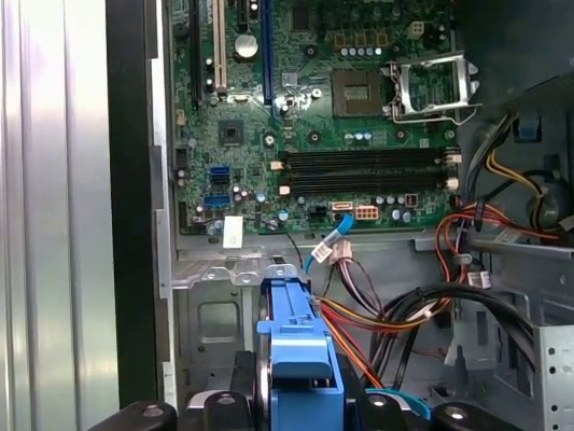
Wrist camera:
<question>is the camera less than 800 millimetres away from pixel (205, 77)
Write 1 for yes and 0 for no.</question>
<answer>1</answer>
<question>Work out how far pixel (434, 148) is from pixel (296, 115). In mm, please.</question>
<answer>121</answer>
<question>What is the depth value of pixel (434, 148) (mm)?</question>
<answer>367</answer>
